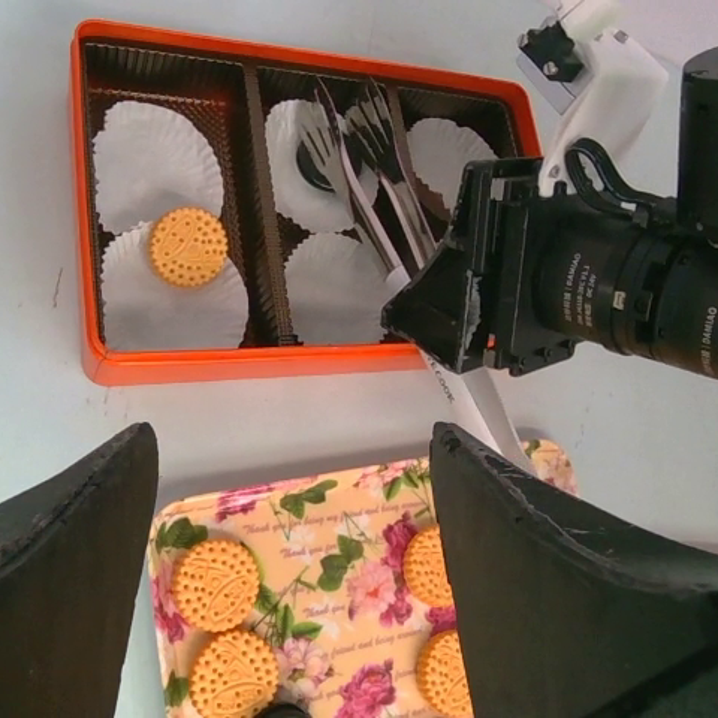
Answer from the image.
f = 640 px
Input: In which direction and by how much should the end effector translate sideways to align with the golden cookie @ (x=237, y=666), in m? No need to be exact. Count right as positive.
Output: -0.03
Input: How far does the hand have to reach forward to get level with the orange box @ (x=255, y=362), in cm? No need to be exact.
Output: 14
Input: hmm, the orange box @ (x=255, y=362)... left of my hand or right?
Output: left
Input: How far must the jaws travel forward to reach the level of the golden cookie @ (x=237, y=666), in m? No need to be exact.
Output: 0.01
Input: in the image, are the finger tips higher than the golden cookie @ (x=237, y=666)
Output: yes
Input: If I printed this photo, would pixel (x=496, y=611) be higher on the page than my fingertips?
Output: no
